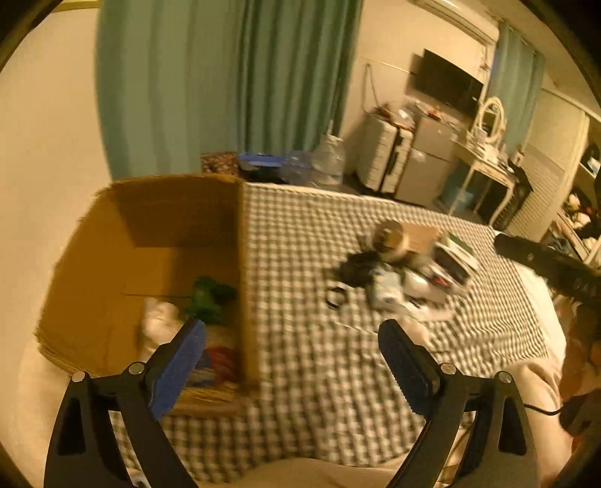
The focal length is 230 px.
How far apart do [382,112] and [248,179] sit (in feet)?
3.86

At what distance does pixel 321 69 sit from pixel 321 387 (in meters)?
2.04

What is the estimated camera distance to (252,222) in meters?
0.44

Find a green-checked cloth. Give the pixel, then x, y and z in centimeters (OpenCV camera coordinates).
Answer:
(300, 375), at (0.8, 15.0, 25.6)

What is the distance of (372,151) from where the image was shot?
5.075ft

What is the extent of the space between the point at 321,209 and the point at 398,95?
175.4 cm

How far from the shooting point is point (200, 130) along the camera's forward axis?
1.17 meters

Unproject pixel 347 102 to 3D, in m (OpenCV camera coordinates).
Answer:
(0.441, -1.253, 1.567)

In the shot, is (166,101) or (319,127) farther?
(319,127)

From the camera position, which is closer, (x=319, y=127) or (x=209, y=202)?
(x=209, y=202)

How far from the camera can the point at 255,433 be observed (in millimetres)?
200

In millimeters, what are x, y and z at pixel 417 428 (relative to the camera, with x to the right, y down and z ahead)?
(161, 229, 204)

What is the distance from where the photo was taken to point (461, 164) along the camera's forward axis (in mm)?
1550

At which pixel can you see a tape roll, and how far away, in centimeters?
(390,240), 38.8 centimeters

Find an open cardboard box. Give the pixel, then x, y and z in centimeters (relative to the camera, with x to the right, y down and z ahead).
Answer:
(157, 233), at (-22.8, -3.5, 33.6)

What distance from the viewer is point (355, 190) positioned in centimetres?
176.5

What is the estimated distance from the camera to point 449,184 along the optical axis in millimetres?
1768

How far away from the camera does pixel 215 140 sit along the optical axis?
1459 mm

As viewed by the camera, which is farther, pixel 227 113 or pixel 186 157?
pixel 227 113

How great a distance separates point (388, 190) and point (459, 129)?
101.1 cm
